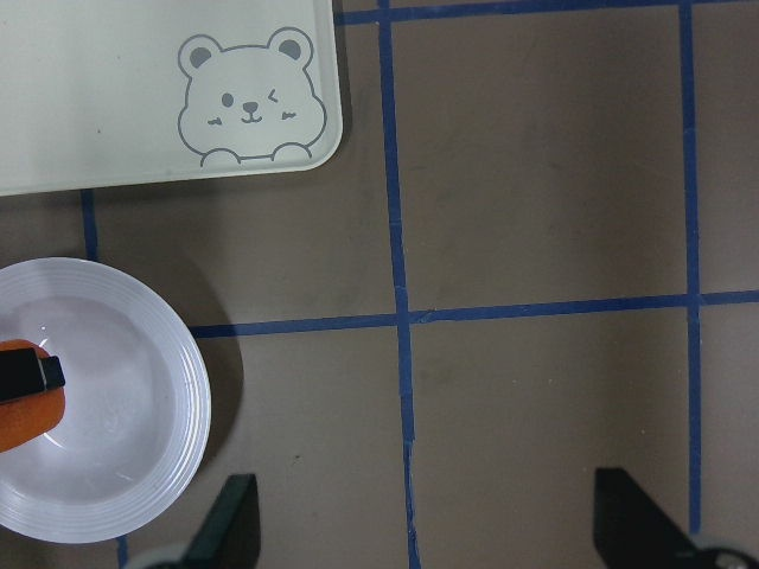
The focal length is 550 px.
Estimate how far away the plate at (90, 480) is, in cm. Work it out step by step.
Real size ≈ 21.7 cm
Edge pixels: (104, 266), (104, 538)
Size in pixels = 538 - 266 = 272 px
Distance = focal length * real size / size in pixels = 550 * 21.7 / 272 = 43.9 cm
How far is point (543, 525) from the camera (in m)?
0.467
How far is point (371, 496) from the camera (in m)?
0.463
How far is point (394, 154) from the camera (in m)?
0.439
